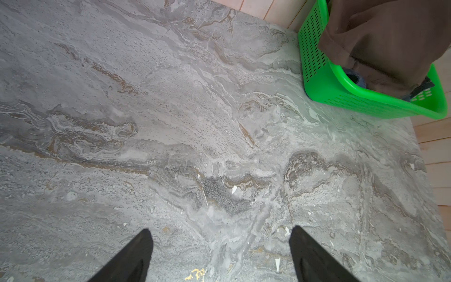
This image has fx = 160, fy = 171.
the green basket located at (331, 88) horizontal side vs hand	right
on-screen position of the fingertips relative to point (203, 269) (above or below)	above
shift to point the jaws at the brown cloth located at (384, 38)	10.5 inches right; 4.6 inches up
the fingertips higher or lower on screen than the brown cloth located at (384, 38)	lower
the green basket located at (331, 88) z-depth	12.1 inches
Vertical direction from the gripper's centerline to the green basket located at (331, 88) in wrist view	up
